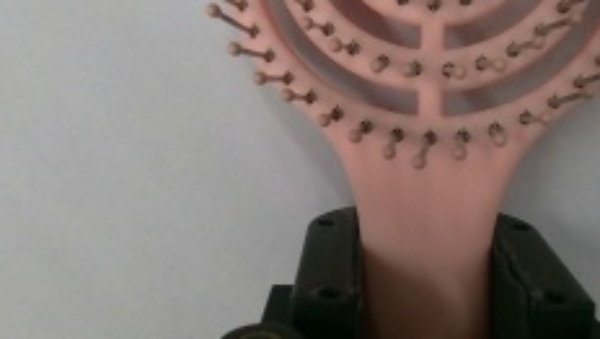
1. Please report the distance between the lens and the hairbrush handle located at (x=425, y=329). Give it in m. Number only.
0.08
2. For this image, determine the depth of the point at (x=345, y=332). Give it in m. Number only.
0.07
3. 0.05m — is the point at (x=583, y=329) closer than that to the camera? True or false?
false
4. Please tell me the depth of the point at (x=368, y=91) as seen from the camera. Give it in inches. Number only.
3
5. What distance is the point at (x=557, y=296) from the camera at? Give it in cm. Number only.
6
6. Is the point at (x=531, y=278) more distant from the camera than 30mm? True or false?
true
